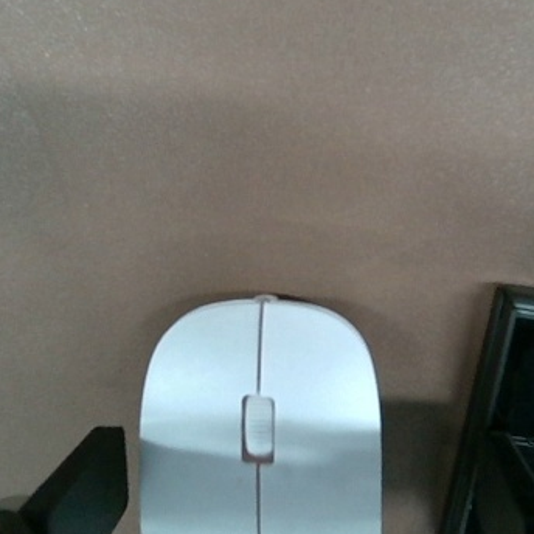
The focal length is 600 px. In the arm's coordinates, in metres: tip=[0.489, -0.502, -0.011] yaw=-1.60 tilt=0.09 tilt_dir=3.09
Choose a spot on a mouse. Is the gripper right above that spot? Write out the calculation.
Mouse: pixel (261, 480)
Going straight down, the gripper lands at: (302, 465)
Error right in the image ≈ -0.007 m
Error up in the image ≈ 0.013 m, after correcting for the viewing angle (in raw pixels, the point is below the landing spot)
Image right, in the arm's axes = (cos(yaw), sin(yaw)) = (cos(-1.60), sin(-1.60)) = (-0.029, -1.000)
Image up, in the arm's axes = (-sin(yaw), cos(yaw)) = (1.000, -0.029)
Move = error right * image right + error up * image up = -0.007 * (-0.029, -1.000) + 0.013 * (1.000, -0.029) = (0.013, 0.007) m
New position = tip + move = (0.489, -0.502) + (0.013, 0.007) = (0.502, -0.495) m
Length of the move = sqrt(0.013^2 + 0.007^2) = 0.015 m
Lined up (within 0.02 m)? 0.015 < 0.02, so yes
